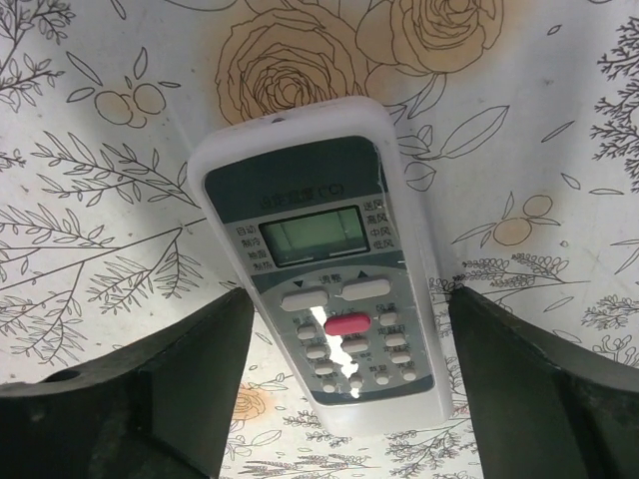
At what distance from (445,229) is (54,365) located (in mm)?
170

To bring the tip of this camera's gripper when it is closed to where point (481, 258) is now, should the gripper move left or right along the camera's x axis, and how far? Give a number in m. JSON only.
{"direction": "right", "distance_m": 0.042}

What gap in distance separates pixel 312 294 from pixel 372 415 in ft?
0.213

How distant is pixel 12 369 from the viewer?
0.192 metres

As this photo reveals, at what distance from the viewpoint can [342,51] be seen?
0.105 m

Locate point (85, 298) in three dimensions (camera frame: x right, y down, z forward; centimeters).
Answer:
(-8.5, 2.2, 16.3)

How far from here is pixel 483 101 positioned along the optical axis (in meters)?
0.108

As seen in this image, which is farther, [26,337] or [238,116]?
[26,337]

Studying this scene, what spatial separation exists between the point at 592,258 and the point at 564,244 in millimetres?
12

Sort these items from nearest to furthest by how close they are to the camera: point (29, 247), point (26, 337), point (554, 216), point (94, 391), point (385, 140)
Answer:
point (94, 391) → point (385, 140) → point (554, 216) → point (29, 247) → point (26, 337)

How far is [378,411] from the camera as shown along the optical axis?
15.9 centimetres

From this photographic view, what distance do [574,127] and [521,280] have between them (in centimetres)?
5.4

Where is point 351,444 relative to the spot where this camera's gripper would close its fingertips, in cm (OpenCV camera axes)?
(0.5, 8.1, 6.0)

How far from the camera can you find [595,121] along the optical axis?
4.27 inches

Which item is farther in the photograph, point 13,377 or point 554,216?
point 13,377

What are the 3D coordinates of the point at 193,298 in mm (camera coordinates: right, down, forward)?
(-45, 21, 158)

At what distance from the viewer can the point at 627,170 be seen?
0.379 feet

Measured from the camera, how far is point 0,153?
0.130 meters

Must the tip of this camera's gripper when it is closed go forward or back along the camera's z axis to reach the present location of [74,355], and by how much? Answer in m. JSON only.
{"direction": "forward", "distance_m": 0.035}

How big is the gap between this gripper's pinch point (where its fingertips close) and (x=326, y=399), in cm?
4.0

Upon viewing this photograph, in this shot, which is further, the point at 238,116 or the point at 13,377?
the point at 13,377

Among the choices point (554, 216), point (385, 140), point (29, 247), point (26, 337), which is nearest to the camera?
point (385, 140)

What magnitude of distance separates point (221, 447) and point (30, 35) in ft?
0.378

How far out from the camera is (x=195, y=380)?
0.329ft

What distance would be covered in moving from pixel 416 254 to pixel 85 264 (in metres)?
0.112

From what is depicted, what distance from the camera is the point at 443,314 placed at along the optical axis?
0.504 feet

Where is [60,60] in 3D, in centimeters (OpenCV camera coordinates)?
(-6.5, -4.5, 11.3)
